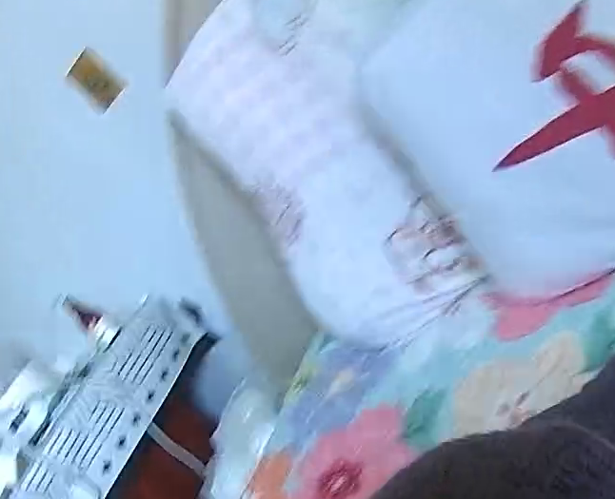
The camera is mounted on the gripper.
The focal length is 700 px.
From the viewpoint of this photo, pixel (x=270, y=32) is 25.1 inches away.
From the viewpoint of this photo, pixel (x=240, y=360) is 50.1 inches away.
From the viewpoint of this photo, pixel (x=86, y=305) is 53.3 inches away.
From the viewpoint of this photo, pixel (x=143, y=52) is 36.2 inches away.
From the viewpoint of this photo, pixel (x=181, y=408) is 48.2 inches away.
